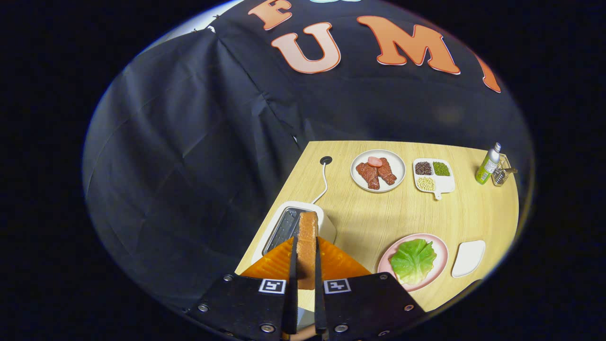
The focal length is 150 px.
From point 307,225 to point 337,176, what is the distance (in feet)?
1.49

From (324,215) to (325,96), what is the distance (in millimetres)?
688

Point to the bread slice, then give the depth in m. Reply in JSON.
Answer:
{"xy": [307, 246], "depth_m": 0.121}

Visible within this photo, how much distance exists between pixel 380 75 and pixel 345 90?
0.670 feet

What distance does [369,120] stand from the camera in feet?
2.28

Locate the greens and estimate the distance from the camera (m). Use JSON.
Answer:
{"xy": [413, 260], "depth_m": 0.264}

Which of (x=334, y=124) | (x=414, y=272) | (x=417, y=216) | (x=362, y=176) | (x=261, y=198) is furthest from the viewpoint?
(x=261, y=198)

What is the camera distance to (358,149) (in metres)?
0.65

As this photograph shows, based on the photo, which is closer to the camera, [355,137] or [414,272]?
[414,272]

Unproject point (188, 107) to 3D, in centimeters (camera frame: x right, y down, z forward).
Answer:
(-59.4, -39.7, 52.3)

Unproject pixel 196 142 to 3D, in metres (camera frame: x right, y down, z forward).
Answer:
(-0.539, -0.190, 0.601)

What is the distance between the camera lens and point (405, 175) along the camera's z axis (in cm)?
47.8

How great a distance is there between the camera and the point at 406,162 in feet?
1.68

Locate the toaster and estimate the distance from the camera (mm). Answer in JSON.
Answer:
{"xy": [294, 227], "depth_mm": 317}

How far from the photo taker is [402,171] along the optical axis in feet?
1.58

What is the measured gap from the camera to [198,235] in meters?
0.59

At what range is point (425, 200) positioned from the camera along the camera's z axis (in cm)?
38.7

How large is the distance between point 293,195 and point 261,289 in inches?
21.19

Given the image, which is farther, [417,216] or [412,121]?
[412,121]

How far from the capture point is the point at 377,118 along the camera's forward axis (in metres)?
0.66
